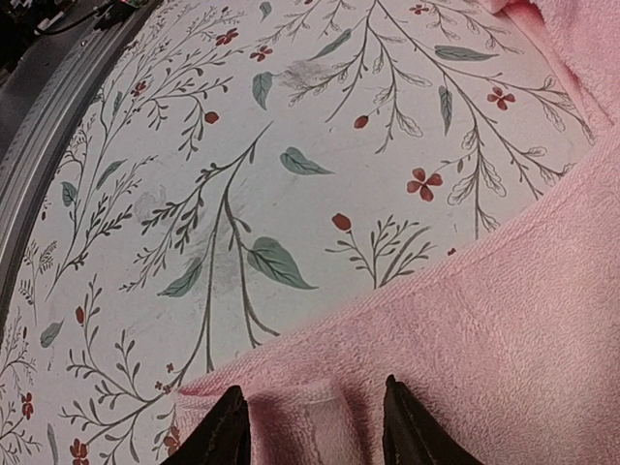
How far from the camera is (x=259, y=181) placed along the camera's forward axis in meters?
0.145

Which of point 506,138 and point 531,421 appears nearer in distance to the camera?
point 531,421

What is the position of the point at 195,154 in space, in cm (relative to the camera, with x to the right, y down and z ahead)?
(-6.1, -4.0, 16.4)

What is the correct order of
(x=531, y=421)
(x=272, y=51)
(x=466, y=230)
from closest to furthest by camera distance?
1. (x=531, y=421)
2. (x=466, y=230)
3. (x=272, y=51)

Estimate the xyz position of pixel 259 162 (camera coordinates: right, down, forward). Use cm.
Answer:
(-2.4, -3.1, 14.9)

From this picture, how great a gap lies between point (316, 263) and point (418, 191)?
0.048 m

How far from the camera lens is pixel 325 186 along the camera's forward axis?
0.135 meters

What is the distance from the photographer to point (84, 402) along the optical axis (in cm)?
12.6

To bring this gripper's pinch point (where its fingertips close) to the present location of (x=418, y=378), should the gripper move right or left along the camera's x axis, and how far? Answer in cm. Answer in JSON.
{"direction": "right", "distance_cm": 3.4}

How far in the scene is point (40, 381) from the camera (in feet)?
0.456

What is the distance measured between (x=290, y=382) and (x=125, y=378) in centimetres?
8.2

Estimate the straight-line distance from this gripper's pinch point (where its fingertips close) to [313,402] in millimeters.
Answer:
10

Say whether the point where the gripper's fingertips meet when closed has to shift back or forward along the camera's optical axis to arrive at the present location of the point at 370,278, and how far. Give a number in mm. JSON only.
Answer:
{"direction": "forward", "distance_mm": 23}

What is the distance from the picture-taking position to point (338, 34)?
0.173m

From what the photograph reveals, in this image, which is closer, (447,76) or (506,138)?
(506,138)

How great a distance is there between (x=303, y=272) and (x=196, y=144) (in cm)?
9.6

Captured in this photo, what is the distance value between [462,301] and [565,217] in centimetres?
5.2

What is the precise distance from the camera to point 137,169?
0.571 feet

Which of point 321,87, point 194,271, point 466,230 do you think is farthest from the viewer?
point 321,87

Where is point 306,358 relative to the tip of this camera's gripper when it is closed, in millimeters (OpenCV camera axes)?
(-3, -7, 16)

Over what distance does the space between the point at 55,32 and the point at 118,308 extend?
633 millimetres

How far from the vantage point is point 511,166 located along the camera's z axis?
11.6 cm

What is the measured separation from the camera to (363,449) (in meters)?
0.091

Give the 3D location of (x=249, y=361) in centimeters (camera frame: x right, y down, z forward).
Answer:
(-2.3, 4.9, 11.5)

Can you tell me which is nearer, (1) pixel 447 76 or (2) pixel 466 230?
(2) pixel 466 230

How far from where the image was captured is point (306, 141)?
5.77 inches

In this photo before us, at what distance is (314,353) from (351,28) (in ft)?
0.582
